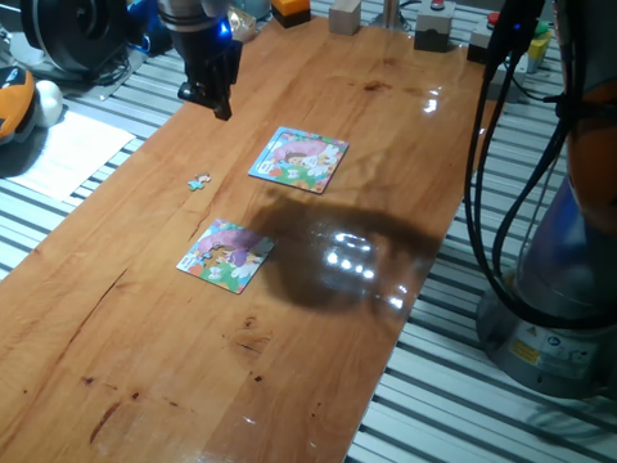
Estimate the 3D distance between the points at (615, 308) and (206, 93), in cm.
57.3
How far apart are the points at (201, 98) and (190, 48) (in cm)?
7.2
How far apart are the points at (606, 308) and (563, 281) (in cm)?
5.2
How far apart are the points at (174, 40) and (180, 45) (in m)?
0.012
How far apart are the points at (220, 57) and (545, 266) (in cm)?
48.0
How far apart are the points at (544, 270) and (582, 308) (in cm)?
5.7
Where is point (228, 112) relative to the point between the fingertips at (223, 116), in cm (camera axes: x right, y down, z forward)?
0.8, -0.5, -0.5
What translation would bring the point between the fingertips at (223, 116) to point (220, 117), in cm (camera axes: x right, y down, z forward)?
-0.1, 0.5, -1.9
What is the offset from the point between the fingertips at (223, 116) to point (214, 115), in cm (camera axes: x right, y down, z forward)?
-1.0, 0.2, -1.9
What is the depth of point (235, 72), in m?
0.824
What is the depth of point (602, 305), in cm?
65.2
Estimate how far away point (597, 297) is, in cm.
65.0
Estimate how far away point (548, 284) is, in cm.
67.7
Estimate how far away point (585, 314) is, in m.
0.664
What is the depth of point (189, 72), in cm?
75.4
